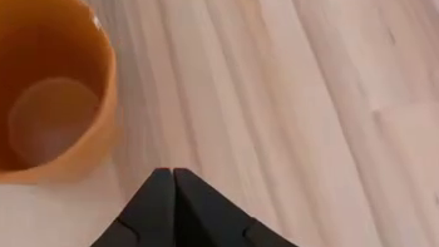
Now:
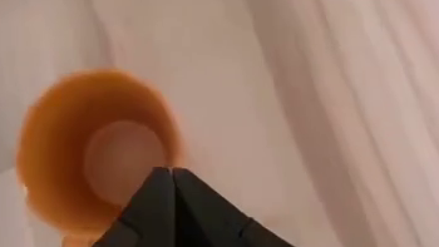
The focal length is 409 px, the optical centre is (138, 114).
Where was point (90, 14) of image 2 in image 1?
out of view
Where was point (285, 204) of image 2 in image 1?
out of view
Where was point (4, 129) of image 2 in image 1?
out of view
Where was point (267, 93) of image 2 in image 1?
hidden
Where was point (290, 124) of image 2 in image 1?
out of view
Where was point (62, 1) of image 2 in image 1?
out of view
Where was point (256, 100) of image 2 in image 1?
out of view
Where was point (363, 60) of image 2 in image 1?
hidden
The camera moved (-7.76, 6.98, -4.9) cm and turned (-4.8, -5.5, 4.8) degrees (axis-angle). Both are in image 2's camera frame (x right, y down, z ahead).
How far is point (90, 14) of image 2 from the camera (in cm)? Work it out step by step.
Same point in image 1: out of view, so can't triangulate
Estimated depth ≈ 32.5 cm
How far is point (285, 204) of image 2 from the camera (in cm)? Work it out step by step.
Same point in image 1: out of view, so can't triangulate
Estimated depth ≈ 27.9 cm
